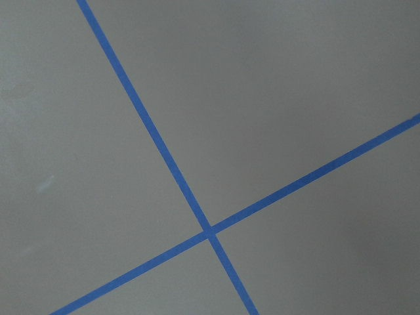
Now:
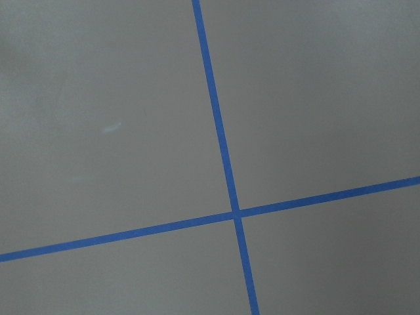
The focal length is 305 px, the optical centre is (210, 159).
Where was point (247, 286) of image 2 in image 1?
[244, 301]
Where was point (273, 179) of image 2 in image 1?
[236, 183]
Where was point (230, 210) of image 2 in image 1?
[201, 230]
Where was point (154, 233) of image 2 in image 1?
[130, 279]
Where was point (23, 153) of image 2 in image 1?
out of view
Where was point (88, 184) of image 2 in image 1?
[42, 251]
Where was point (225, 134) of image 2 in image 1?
[170, 151]
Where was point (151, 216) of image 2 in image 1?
[120, 263]
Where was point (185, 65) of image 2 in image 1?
[101, 90]
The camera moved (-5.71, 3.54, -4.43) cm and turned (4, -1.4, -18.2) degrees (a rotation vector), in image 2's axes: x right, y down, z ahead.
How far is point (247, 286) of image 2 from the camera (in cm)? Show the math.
Same point in image 1: (244, 301)
Lens distortion: small
Corrected for the turn = (244, 301) rotated by (-4, 1.4, 18.2) degrees = (202, 333)
Disparity in y = 333 - 286 = 47 px
Pixels from centre = 333 - 159 = 174 px
Depth = (focal length × move down - pixels from centre × move ahead) / disparity = (305 × 3.54 - 174 × (-4.43)) / 47 = (1079.7 - (-770.82)) / 47 = 1850.52 / 47 = 39.4 cm
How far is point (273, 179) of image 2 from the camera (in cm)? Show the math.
Same point in image 1: (236, 183)
Lens distortion: small
Corrected for the turn = (236, 183) rotated by (-4, 1.4, 18.2) degrees = (231, 213)
Disparity in x = 231 - 273 = -42 px
Pixels from centre = 231 - 210 = 21 px
Depth = (focal length × move right - pixels from centre × move ahead) / disparity = (305 × (-5.71) - 21 × (-4.43)) / (-42) = (-1741.55 - (-93.03)) / (-42) = -1648.52 / (-42) = 39.3 cm
